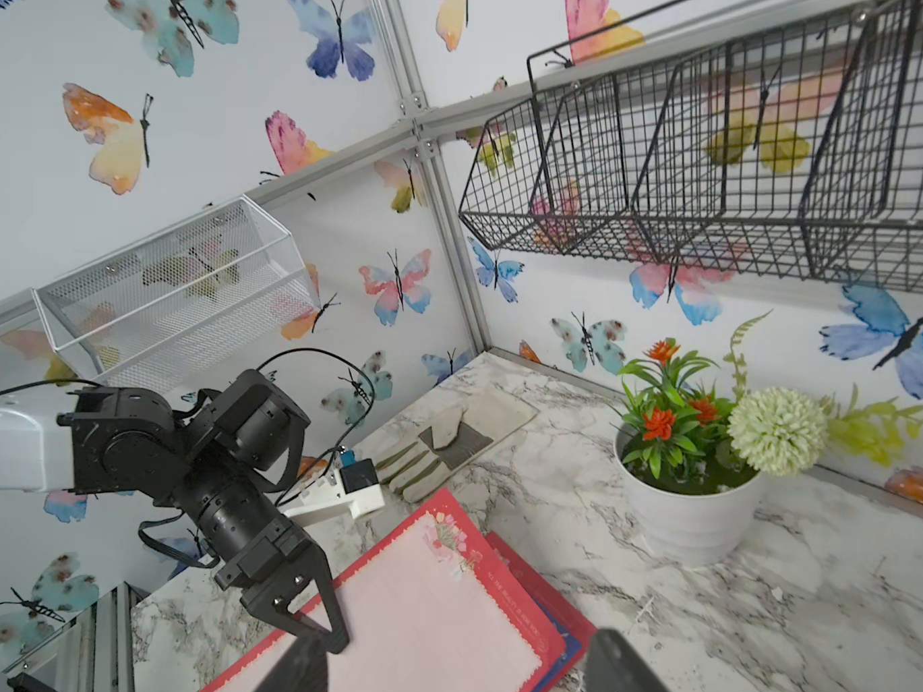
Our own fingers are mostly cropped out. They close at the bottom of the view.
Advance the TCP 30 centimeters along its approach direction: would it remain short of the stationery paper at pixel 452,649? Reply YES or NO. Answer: NO
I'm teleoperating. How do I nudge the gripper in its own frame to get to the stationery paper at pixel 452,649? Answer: 0.4 centimeters to the right, 23.5 centimeters down, 17.5 centimeters forward
